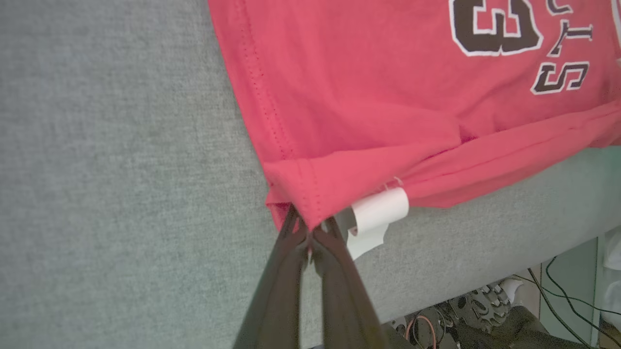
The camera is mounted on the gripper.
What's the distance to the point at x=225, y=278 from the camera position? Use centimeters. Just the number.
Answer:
11.8
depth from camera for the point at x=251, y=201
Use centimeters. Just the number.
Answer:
11.6
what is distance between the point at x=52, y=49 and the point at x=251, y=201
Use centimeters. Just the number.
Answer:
9.8
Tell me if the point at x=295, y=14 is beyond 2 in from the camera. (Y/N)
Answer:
Y
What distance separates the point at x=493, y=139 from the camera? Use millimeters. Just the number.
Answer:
138
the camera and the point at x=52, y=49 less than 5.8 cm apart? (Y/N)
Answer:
N
